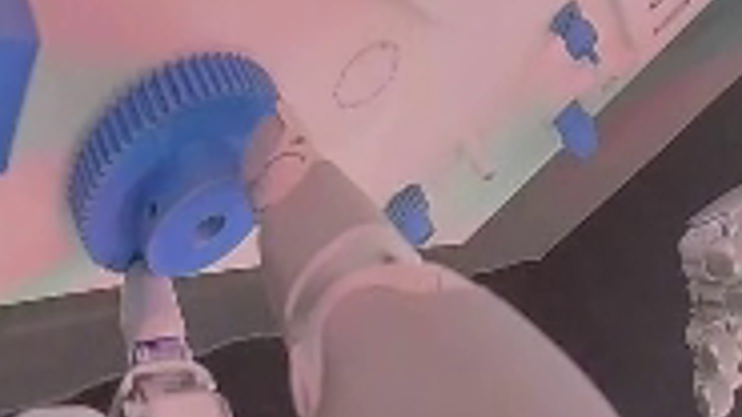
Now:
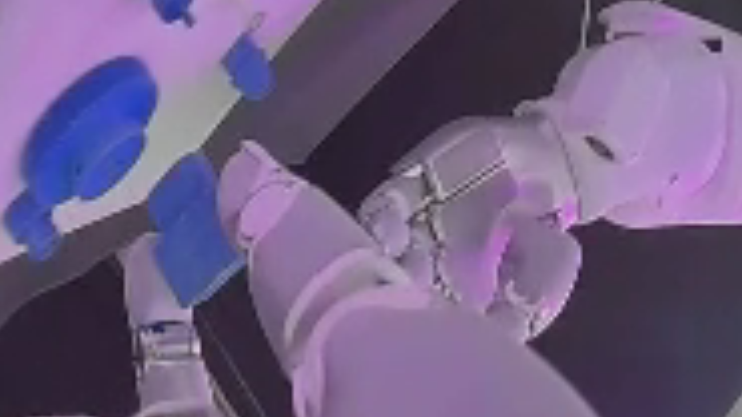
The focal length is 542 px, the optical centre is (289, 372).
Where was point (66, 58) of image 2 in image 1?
[494, 66]
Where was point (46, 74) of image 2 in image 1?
[481, 73]
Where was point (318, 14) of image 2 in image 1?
[620, 99]
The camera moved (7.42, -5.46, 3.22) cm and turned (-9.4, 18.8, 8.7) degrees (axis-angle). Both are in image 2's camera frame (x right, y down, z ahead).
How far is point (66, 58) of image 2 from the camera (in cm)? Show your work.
Same point in image 1: (494, 66)
Lens distortion: too large to triangulate
Depth: about 16.0 cm
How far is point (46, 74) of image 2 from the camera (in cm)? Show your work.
Same point in image 1: (481, 73)
Lens distortion: too large to triangulate
Depth: about 15.6 cm
